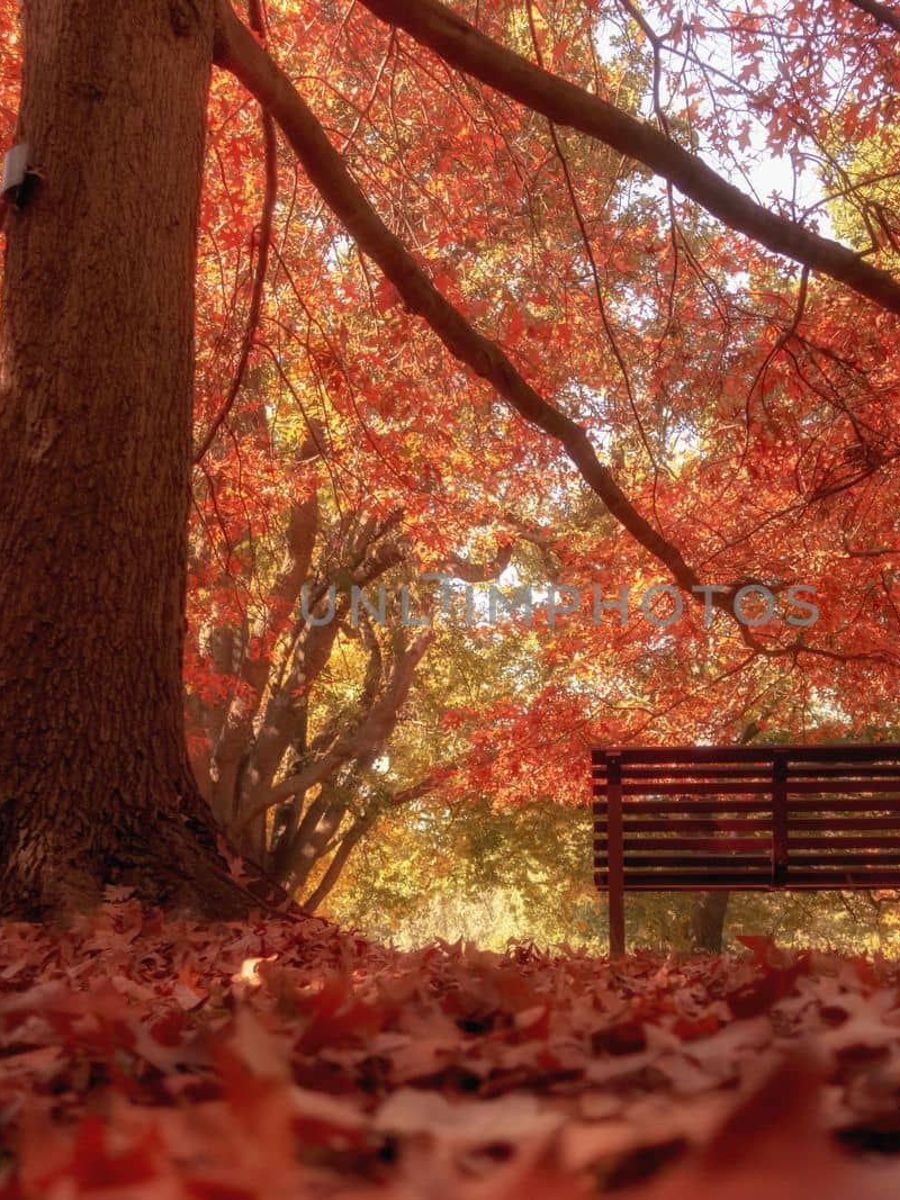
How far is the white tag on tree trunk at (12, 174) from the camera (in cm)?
319.3
